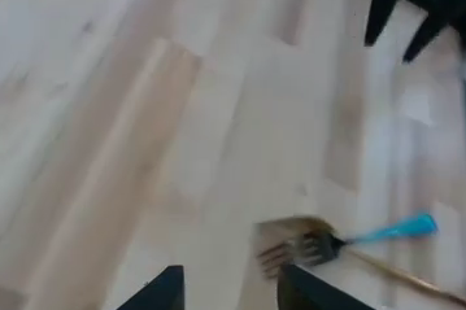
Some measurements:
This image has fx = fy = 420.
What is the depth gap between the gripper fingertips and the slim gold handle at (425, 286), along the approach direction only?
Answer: That'd be 222 millimeters.
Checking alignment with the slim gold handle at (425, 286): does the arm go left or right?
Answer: That's right.
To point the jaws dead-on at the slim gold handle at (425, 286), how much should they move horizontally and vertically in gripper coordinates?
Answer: Move the gripper 189 millimeters to the right and 128 millimeters down.
